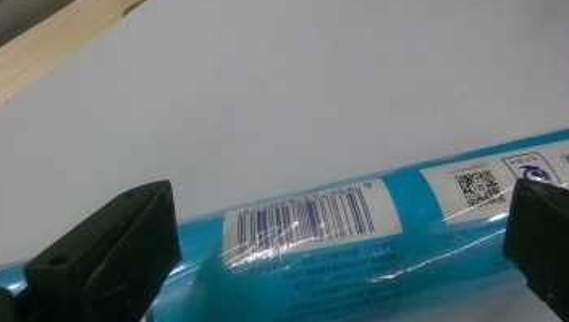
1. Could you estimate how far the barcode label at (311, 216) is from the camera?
about 12.3 cm
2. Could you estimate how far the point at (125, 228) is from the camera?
about 7.1 cm
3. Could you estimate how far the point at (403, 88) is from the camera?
about 23.6 cm
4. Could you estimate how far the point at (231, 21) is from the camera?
about 29.0 cm
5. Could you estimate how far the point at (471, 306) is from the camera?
about 15.4 cm
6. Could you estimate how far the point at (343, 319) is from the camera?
about 11.8 cm
